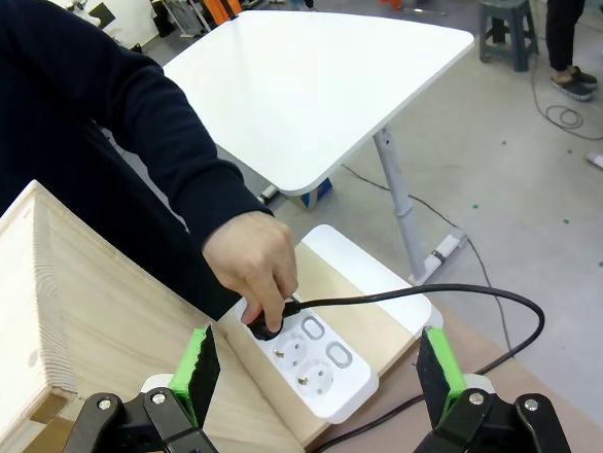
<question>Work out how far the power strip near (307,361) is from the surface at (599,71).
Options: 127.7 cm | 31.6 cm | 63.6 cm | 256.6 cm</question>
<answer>256.6 cm</answer>
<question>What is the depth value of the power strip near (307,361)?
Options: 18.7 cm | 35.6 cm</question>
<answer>35.6 cm</answer>
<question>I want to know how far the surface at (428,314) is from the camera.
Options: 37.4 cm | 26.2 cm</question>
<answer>37.4 cm</answer>
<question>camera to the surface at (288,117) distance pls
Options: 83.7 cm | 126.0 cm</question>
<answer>83.7 cm</answer>
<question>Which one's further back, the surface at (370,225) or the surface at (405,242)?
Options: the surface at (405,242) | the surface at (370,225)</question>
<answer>the surface at (370,225)</answer>
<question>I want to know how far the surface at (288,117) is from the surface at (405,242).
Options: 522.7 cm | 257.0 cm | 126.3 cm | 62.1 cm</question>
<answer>62.1 cm</answer>
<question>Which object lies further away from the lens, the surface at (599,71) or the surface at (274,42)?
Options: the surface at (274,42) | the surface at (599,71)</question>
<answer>the surface at (599,71)</answer>
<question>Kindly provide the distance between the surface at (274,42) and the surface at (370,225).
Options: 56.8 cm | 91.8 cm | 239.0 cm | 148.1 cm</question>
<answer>91.8 cm</answer>
